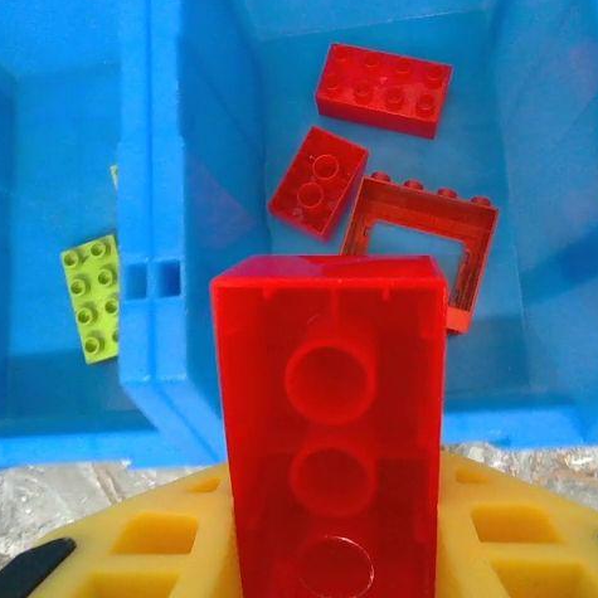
At its longest, the lego at [375, 88] measures roughly 6.3 cm.
The physical width of the lego at [375, 88] comes out to 3.6 cm.
The camera's distance to the green brick at [91, 265] comes out to 26.0 cm.
Between the lego at [375, 88] and the translucent red rectangular plastic brick at [331, 340], the one closer to the camera is the translucent red rectangular plastic brick.
